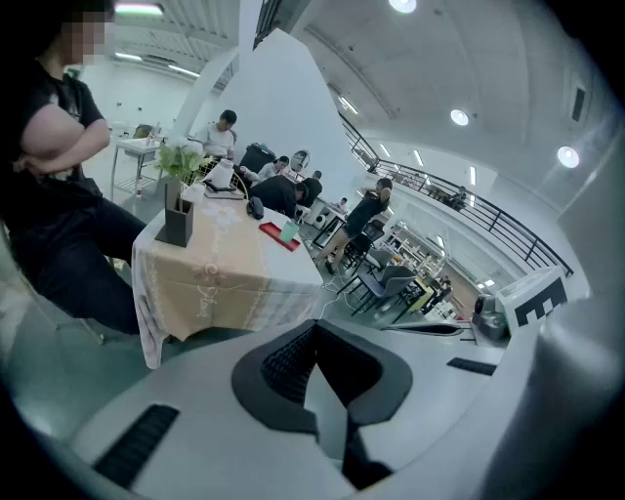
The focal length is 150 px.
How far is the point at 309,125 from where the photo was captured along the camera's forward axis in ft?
9.43

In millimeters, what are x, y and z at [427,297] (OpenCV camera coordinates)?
(2037, 881, 2172)

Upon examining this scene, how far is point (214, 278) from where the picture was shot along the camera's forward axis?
1.137ft

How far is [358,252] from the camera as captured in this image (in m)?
2.88

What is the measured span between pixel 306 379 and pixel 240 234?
531mm

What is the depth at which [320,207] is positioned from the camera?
382.9 centimetres

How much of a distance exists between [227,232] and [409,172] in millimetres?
5863

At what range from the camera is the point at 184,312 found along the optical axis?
1.169ft

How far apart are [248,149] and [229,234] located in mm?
2659

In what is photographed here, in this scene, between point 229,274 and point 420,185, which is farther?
point 420,185

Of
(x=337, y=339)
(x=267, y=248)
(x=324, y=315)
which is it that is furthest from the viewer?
(x=324, y=315)

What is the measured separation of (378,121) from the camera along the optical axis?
134.38 inches

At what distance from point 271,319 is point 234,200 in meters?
0.64

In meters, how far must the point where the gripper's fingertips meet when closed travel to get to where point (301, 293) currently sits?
0.44

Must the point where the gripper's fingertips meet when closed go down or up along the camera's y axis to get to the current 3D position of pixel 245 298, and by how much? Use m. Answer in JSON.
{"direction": "down", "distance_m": 0.106}

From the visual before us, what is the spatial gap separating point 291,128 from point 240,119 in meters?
1.12

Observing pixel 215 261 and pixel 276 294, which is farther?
pixel 276 294

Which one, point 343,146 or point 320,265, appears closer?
point 320,265

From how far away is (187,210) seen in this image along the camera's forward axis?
0.32 meters

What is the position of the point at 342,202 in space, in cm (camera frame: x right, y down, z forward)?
(87.7, -138.2, 429.0)

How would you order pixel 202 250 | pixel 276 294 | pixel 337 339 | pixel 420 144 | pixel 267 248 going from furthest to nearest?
pixel 420 144
pixel 267 248
pixel 276 294
pixel 202 250
pixel 337 339

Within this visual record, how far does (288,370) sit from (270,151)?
3.13m

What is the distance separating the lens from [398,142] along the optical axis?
12.242 feet

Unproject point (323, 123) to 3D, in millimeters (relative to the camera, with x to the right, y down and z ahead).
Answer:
(259, -3103, 3001)

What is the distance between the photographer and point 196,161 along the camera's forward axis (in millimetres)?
314

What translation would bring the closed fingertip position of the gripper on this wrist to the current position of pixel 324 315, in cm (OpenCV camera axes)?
(10.6, 62.4, 127.6)

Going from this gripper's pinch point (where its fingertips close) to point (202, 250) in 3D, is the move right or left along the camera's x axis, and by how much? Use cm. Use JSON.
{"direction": "left", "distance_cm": 31.6}
